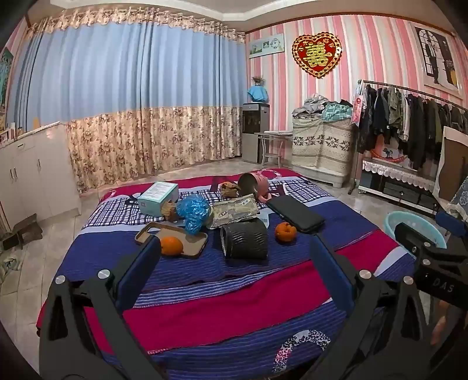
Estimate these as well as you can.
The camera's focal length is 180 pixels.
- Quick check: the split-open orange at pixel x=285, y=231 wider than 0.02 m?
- Yep
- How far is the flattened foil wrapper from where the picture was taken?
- About 0.360 m
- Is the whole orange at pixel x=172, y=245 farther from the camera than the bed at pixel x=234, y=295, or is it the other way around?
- The whole orange
